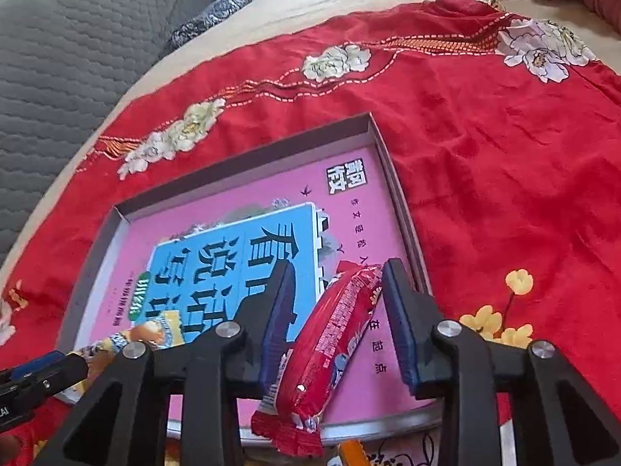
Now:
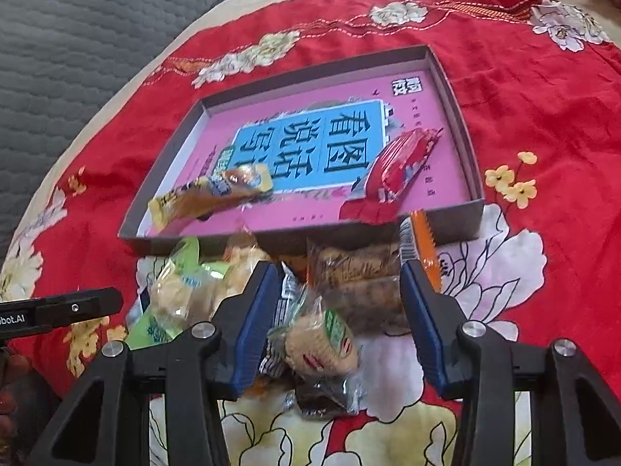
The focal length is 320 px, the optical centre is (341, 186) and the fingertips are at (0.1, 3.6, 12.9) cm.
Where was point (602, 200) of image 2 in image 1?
out of view
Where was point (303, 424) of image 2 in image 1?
out of view
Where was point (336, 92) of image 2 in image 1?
[259, 191]
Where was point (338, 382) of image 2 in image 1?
out of view
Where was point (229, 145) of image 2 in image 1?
[145, 271]
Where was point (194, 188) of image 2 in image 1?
[104, 352]
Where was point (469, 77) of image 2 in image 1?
[429, 155]
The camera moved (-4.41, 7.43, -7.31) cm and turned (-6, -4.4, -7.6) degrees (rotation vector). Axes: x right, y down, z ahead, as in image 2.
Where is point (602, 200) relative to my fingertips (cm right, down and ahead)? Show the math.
Match in image 1: out of view, so can't triangulate
Depth: about 16.9 cm
Right of the camera: about 18.4 cm
Down from the camera: about 1.0 cm
From the fingertips = (right, down, depth) - fingertips = (18.4, 1.0, 16.9) - (0.1, 3.6, 12.9) = (18.3, -2.6, 4.0) cm
Between the fingers? no
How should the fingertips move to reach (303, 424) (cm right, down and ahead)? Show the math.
Match in image 1: out of view, so can't triangulate
Depth: about 13.9 cm
Right of the camera: about -2.1 cm
Down from the camera: about 13.1 cm
From the fingertips = (right, down, depth) - fingertips = (-2.1, 13.1, 13.9) - (0.1, 3.6, 12.9) = (-2.2, 9.5, 1.0) cm
Between the fingers? no
